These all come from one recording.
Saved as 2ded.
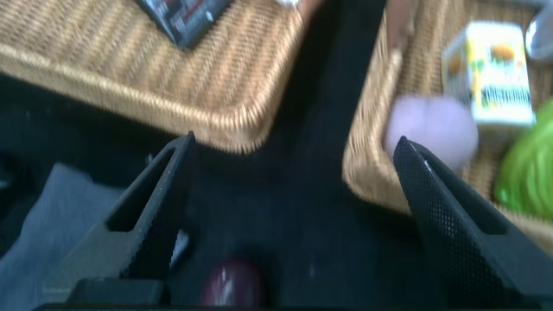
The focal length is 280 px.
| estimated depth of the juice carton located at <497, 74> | 8.0 inches |
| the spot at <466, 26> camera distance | 10.3 inches |
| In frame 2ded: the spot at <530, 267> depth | 2.7 inches |
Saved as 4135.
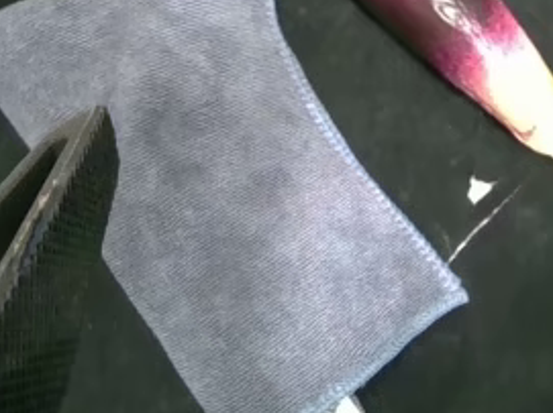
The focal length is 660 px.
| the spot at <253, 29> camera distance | 9.9 inches |
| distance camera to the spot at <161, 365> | 9.2 inches |
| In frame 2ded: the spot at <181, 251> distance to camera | 8.4 inches |
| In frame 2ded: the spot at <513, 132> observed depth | 7.9 inches |
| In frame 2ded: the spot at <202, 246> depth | 8.7 inches |
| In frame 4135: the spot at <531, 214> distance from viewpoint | 11.3 inches |
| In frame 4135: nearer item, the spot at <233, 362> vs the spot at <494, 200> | the spot at <233, 362> |
